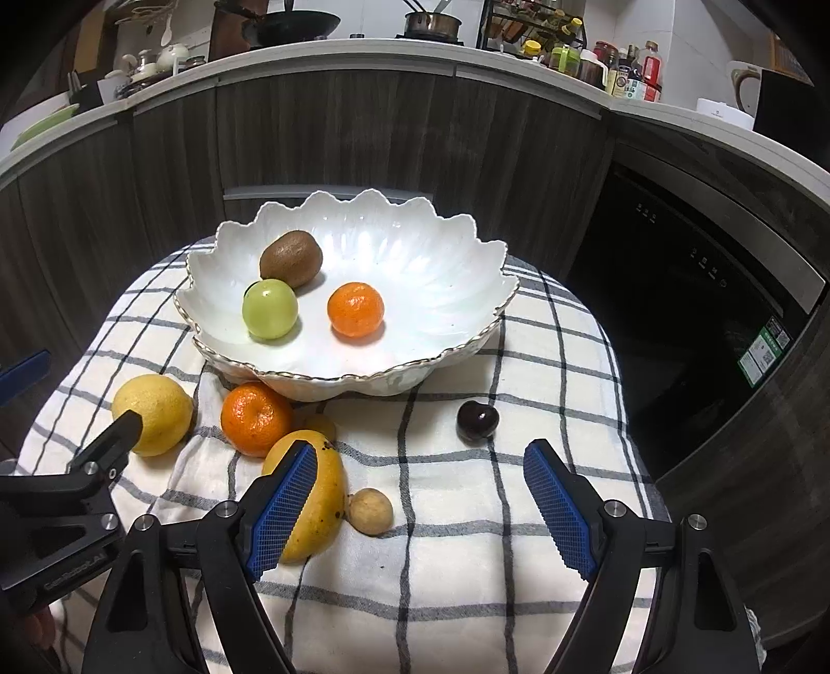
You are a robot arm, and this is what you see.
Q1. If columns are counted from the image's left edge, is the small brown fruit at (370, 511)'s column number minus the lemon at (152, 413)'s positive or negative?
A1. Positive.

Q2. Which is nearer the left edge of the frame, the lemon at (152, 413) or the dark cherry at (478, 420)?
A2. The lemon.

Q3. In the camera image, the dark cherry at (478, 420) is absent from which side of the mango at (324, 497): left or right?
A3. Left.

